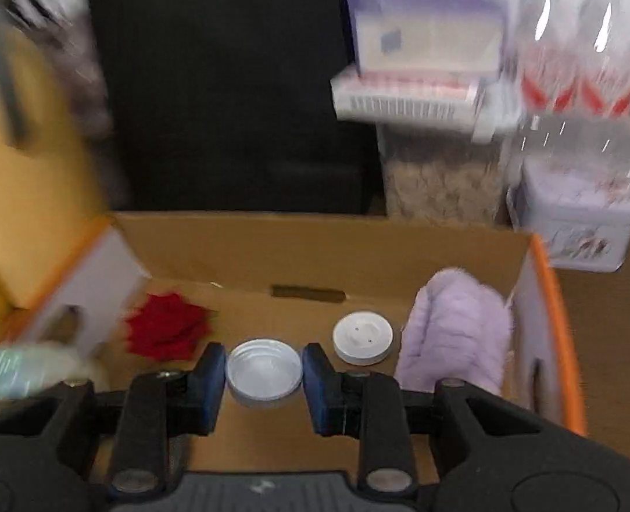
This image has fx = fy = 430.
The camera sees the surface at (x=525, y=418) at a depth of 0.073 m.
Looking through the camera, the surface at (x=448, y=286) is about 0.239 m away.
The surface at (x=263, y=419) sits 0.249 m from the camera.
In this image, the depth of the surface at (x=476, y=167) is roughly 0.303 m.
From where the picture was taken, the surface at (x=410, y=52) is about 0.245 m away.
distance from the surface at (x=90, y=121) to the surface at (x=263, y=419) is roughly 0.339 m
